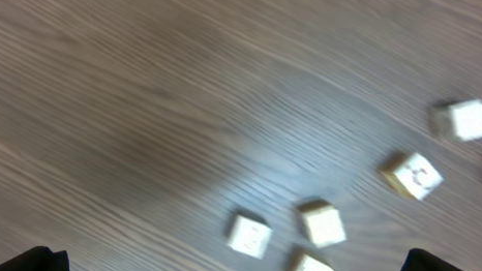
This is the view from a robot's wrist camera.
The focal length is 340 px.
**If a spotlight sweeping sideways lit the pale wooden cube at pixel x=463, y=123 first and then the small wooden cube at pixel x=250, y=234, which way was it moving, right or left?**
left

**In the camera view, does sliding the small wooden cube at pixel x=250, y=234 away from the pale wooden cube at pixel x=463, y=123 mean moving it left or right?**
left

